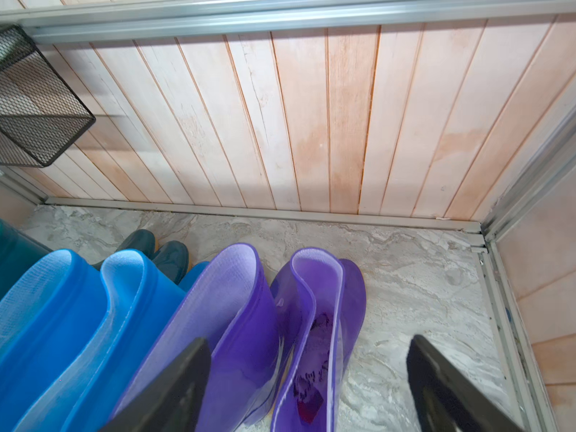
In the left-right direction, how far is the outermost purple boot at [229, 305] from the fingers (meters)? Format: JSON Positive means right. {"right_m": -0.077}
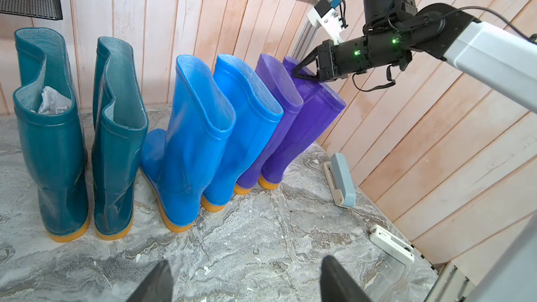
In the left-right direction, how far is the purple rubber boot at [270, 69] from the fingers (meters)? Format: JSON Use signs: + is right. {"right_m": 0.044}
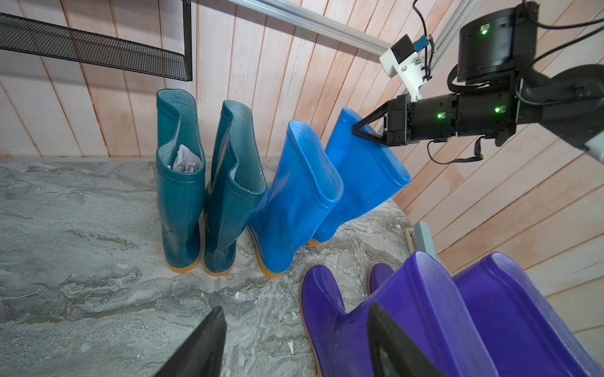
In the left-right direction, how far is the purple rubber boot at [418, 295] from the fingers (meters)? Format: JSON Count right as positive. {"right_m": 0.124}
